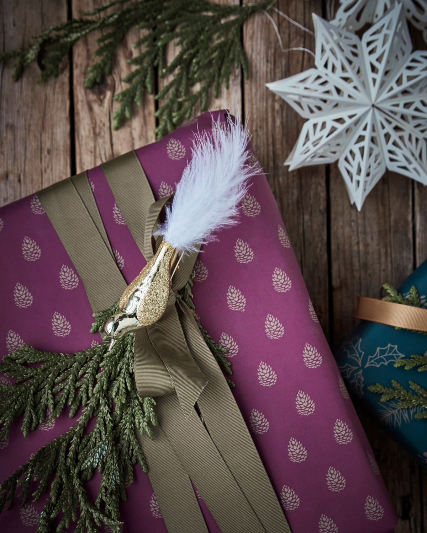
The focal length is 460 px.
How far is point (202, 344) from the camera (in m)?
0.306
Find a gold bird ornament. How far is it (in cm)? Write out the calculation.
Location: (189, 222)
Edge pixels: (110, 348), (245, 126)
Span in pixels = √((245 − 110)² + (348 − 126)²) = 260 px
Real span ≈ 16.0 cm
Distance = focal length × real span / span in pixels = 460 × 16.0 / 260 = 28.3 cm
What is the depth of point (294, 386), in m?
0.319
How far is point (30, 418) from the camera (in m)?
0.312
